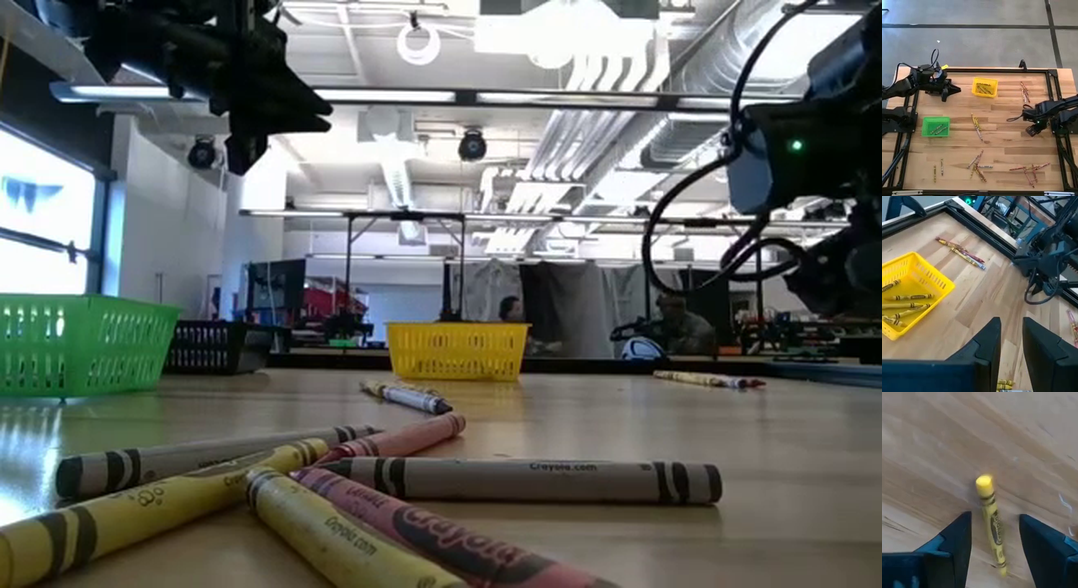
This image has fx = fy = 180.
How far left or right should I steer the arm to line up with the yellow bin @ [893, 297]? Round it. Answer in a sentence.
For the fingers to line up with the yellow bin @ [893, 297], the hand should shift 20 cm to the left.
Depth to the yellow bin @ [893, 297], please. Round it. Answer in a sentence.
Measured from the camera, the yellow bin @ [893, 297] is 32 cm away.
